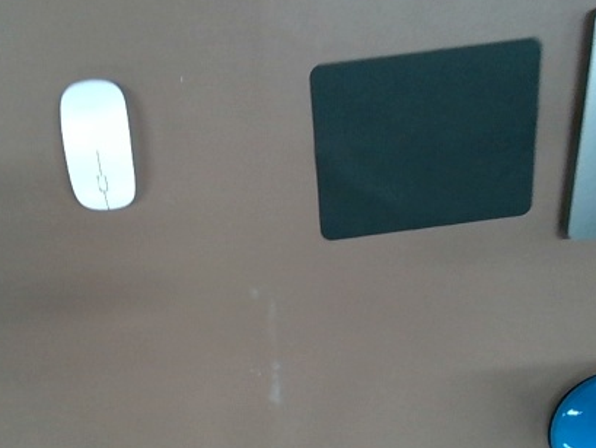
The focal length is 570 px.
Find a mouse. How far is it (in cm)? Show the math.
Position in the image: (93, 113)
Edges: (89, 79), (105, 210)
Span in the image = sqrt((105 - 89)^2 + (210 - 79)^2) = 132 px
Actual span: about 11.5 cm
Distance = focal length * actual span / span in the image = 570 * 11.5 / 132 = 49.7 cm
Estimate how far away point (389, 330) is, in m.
0.583
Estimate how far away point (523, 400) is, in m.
0.622
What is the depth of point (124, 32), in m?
0.473
